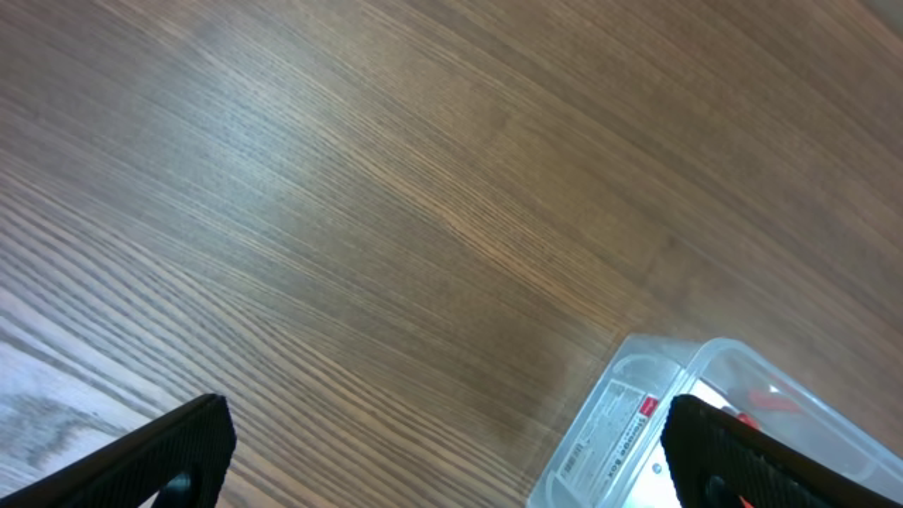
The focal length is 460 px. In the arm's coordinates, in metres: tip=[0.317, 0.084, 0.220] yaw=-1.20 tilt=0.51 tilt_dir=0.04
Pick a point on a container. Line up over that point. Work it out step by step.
Container: pixel (607, 470)
Where the gripper would land: (391, 311)
Error right in the image ~ 0.124 m
Error up in the image ~ -0.089 m
Image right, in the arm's axes = (cos(yaw), sin(yaw)) = (cos(-1.20), sin(-1.20)) = (0.362, -0.932)
Image up, in the arm's axes = (-sin(yaw), cos(yaw)) = (0.932, 0.362)
Move = error right * image right + error up * image up = 0.124 * (0.362, -0.932) + (-0.089) * (0.932, 0.362) = (-0.038, -0.148) m
Goal = tip + move = (0.317, 0.084) + (-0.038, -0.148) = (0.279, -0.064) m
Length of the move = sqrt((-0.038)**2 + (-0.148)**2) = 0.153 m
Lined up before the move (within 0.02 m)? 0.153 >= 0.02, so no
